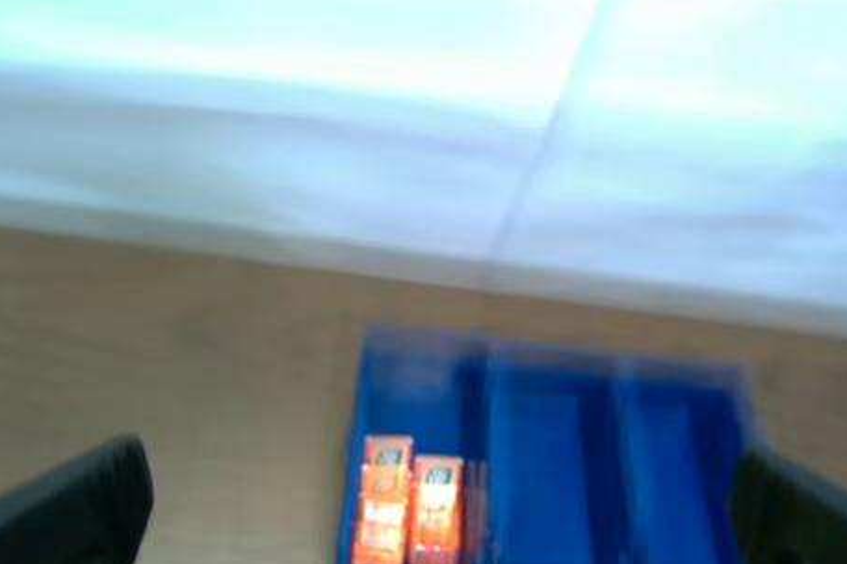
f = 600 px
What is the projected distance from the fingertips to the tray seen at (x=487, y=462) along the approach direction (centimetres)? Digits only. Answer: 22.4
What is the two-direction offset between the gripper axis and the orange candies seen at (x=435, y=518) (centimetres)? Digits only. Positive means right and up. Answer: -0.9, -28.1
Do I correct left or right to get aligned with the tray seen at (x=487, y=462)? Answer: right
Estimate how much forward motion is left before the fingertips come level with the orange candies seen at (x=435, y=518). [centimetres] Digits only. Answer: 22.6
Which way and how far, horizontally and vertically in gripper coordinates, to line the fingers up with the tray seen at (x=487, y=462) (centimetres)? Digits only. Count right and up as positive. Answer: 2.5, -22.3
